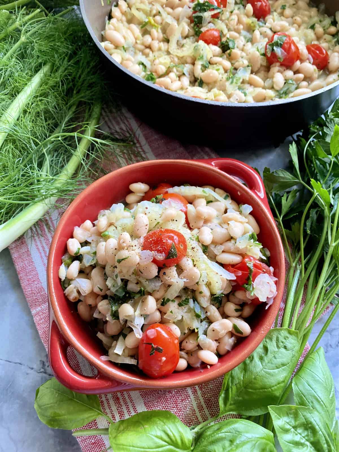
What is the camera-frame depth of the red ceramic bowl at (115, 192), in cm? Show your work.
Opposite edges: (46, 273), (285, 273)
Actual size across the line of sight ≈ 15.1 cm
Apparent size = 285 - 46 = 239 px
Focal length ≈ 420 px
Distance from the camera = focal length * actual size / apparent size = 420 * 15.1 / 239 = 26.5 cm
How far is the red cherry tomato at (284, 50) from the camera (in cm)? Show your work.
Opposite edges: (285, 33), (285, 67)
Actual size across the line of sight ≈ 3.0 cm
Apparent size = 67 - 33 = 34 px
Distance from the camera = focal length * actual size / apparent size = 420 * 3.0 / 34 = 37.1 cm
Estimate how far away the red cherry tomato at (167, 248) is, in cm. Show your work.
Opposite edges: (142, 248), (187, 248)
Actual size across the line of sight ≈ 2.6 cm
Apparent size = 187 - 142 = 45 px
Distance from the camera = focal length * actual size / apparent size = 420 * 2.6 / 45 = 24.3 cm
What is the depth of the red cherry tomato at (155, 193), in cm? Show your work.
Opposite edges: (142, 199), (170, 185)
Actual size across the line of sight ≈ 2.3 cm
Apparent size = sqrt((170 - 142)^2 + (199 - 185)^2) = 31 px
Distance from the camera = focal length * actual size / apparent size = 420 * 2.3 / 31 = 31.2 cm
